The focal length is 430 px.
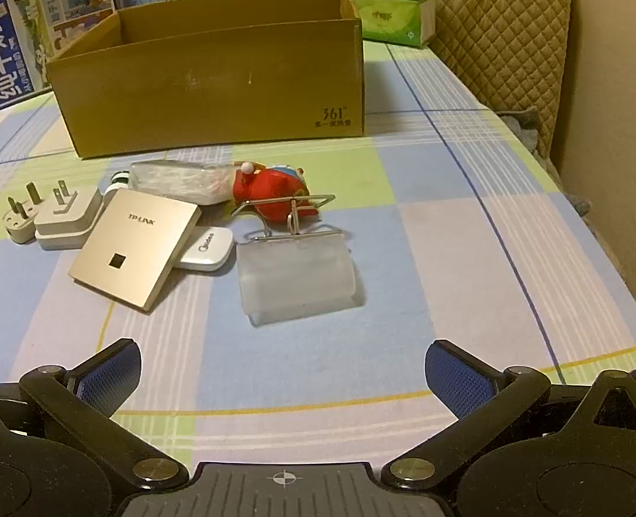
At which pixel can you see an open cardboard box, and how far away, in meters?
(215, 92), 0.401 meters

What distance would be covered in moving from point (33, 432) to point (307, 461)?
165 millimetres

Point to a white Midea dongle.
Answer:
(206, 250)

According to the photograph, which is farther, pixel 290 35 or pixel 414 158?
pixel 414 158

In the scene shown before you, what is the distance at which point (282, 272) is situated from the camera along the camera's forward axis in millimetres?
277

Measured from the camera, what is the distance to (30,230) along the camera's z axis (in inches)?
13.54

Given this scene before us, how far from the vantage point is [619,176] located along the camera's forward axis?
779mm

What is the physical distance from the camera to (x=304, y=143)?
0.440 meters

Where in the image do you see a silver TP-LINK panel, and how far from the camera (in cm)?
[136, 257], 30.1 cm

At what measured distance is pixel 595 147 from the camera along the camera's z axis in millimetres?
844

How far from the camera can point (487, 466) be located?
0.188 feet

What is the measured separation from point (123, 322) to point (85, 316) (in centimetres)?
3.4

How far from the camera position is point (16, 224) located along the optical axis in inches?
13.32

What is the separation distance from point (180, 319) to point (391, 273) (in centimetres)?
14.9

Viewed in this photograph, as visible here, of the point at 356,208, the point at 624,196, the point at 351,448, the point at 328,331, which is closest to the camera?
the point at 351,448

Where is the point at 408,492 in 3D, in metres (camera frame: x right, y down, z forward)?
(0.014, 0.034, 0.056)

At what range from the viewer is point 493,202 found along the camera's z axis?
1.171 feet

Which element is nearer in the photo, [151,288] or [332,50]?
[151,288]

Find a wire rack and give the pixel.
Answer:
(288, 212)

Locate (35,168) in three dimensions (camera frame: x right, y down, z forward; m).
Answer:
(-0.346, -0.108, 0.451)

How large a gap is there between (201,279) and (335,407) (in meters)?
0.138

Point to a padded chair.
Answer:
(501, 10)

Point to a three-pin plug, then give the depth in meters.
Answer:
(19, 224), 0.338 meters
